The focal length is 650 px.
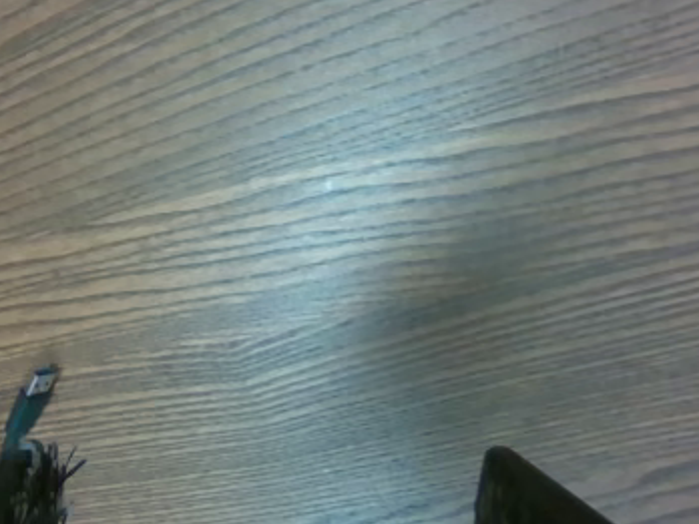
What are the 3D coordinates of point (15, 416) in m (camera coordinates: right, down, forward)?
(-0.172, 0.080, 0.321)

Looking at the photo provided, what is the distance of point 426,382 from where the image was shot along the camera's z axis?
0.999 ft

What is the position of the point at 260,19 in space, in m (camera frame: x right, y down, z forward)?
(-0.042, -0.114, 0.299)

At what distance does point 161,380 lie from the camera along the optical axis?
0.314 m

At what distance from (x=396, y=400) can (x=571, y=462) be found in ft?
0.263

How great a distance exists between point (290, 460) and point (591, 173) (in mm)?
189

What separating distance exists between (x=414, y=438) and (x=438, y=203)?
0.108 metres

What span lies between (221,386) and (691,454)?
0.209m

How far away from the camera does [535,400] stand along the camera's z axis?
0.302 m

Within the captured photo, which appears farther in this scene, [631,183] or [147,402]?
[147,402]

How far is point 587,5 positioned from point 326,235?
0.495 ft

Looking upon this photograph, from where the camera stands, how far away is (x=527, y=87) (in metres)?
0.293

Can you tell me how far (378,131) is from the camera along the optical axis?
299 mm

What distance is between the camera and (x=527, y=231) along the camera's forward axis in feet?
0.974

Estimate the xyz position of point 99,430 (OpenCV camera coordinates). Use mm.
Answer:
(-126, 85, 318)

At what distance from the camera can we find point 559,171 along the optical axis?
0.965 ft

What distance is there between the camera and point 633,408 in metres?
0.299

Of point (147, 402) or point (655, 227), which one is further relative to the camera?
point (147, 402)

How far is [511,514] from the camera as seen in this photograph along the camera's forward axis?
0.280ft

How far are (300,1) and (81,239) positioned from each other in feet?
0.515
